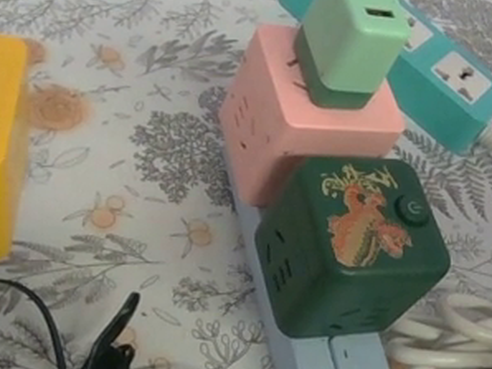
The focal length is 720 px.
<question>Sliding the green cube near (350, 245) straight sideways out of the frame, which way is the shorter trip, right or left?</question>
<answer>Right.</answer>
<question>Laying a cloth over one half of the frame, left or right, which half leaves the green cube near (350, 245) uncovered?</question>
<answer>Left.</answer>
